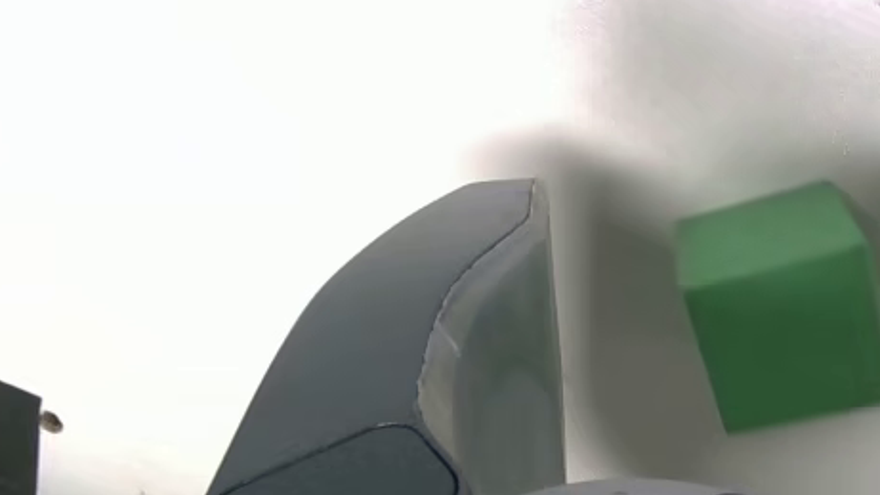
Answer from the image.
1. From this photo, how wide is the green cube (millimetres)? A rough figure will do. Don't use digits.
Thirty-nine millimetres.
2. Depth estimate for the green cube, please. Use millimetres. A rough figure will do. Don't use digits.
One hundred fifty-nine millimetres.
